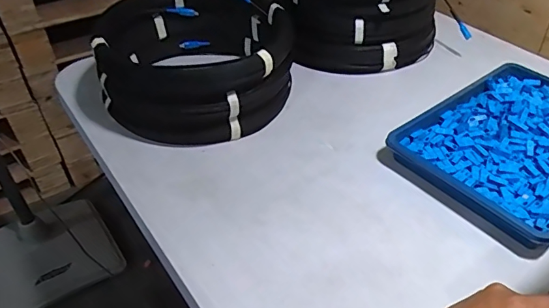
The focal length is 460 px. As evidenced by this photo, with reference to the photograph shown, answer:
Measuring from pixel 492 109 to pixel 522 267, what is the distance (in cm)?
26.2

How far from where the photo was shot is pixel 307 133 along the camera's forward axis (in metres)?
0.69

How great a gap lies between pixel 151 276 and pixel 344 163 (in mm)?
973

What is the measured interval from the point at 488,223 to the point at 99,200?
4.742ft

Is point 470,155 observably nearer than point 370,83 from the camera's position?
Yes

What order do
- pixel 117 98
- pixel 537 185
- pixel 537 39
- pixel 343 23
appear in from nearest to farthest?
1. pixel 537 185
2. pixel 117 98
3. pixel 343 23
4. pixel 537 39

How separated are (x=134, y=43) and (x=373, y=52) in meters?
0.39

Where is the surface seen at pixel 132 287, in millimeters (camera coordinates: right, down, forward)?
(-421, 398, 1397)

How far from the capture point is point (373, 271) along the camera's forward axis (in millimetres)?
506

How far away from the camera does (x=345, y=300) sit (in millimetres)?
475

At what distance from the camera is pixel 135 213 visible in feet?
1.86

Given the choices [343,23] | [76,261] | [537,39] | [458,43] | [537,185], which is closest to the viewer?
[537,185]

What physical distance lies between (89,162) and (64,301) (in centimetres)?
47.7

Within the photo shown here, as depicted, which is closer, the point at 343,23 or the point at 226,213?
the point at 226,213

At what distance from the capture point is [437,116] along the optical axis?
0.66 m

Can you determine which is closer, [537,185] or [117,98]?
[537,185]

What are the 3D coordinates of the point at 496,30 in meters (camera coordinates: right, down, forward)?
(0.485, -0.270, 0.991)

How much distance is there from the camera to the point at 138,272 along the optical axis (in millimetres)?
1396

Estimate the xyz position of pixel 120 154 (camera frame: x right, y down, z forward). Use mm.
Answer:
(-212, 2, 660)

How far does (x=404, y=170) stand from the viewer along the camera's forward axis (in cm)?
61.6

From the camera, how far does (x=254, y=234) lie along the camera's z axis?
0.54 m

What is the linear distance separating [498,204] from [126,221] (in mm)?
1116

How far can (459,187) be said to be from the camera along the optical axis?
0.57m
